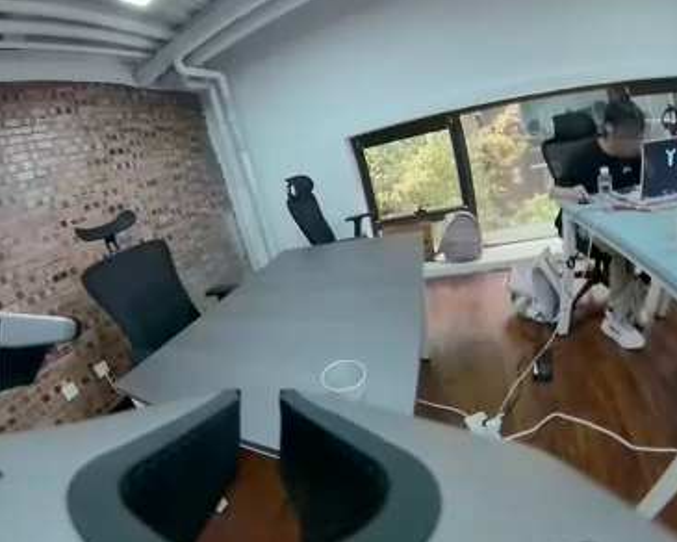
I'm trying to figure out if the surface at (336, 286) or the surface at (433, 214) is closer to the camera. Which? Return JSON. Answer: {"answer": "surface at (336, 286)"}
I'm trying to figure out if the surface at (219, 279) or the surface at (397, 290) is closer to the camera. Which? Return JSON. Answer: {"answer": "surface at (397, 290)"}
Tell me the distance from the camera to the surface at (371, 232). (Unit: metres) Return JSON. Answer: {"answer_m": 2.77}
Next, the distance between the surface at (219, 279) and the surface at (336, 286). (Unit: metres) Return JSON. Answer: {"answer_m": 1.88}
